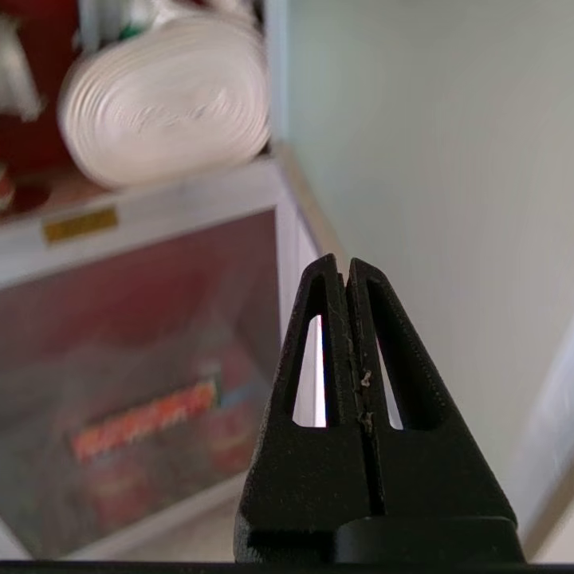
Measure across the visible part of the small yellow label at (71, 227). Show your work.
Real span ≈ 9.0 cm
Edge pixels: (44, 234), (116, 217)
Span in pixels = √((116 − 44)² + (234 − 217)²) = 74 px
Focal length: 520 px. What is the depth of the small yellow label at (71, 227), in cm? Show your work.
Distance from the camera = focal length × real span ÷ span in pixels = 520 × 9.0 ÷ 74 = 63.2 cm
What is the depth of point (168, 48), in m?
0.63
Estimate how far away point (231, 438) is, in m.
1.10
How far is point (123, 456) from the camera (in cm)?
95.9
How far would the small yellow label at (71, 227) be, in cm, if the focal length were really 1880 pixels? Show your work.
Distance from the camera = focal length × real span ÷ span in pixels = 1880 × 9.0 ÷ 74 = 228.6 cm
